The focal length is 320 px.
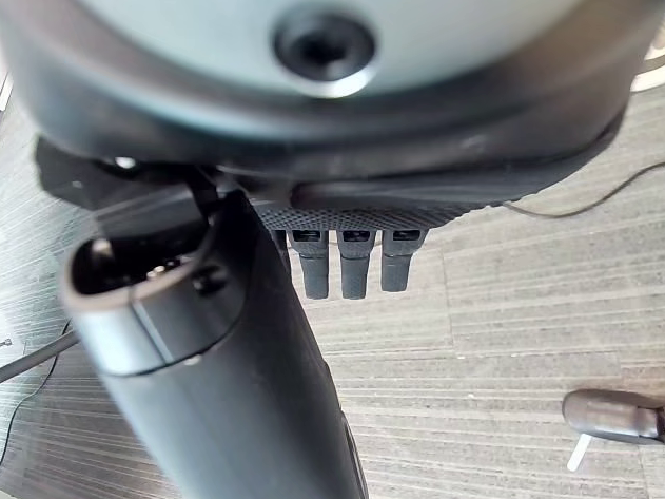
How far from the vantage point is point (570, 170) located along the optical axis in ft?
0.217

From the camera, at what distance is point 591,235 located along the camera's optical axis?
0.508m

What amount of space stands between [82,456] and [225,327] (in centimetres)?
159.6

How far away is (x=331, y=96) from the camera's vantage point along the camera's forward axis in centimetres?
4.8

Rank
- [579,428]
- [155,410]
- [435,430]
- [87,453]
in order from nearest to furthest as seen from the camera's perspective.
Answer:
1. [155,410]
2. [579,428]
3. [435,430]
4. [87,453]

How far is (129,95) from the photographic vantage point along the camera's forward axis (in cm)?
4.4

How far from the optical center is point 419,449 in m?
0.582

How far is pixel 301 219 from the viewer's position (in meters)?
0.087

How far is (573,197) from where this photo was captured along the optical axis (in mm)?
528

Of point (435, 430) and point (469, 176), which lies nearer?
point (469, 176)

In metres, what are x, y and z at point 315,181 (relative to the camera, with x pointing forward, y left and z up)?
(0.064, 0.003, 0.013)

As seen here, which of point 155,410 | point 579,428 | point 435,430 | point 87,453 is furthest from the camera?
point 87,453

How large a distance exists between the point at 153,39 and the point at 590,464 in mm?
681

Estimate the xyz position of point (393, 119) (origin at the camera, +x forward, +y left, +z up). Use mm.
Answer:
(51, -10, 21)

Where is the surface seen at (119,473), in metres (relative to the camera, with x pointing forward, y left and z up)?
(1.004, 0.690, -0.725)

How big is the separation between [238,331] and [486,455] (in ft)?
2.106

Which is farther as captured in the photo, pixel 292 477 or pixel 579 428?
pixel 579 428

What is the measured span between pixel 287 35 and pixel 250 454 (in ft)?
0.226

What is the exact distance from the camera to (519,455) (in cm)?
50.6

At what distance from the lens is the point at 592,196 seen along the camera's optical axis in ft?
1.693

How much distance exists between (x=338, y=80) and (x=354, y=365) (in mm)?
693

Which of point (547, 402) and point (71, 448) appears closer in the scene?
point (547, 402)

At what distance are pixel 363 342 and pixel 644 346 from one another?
45.3 cm
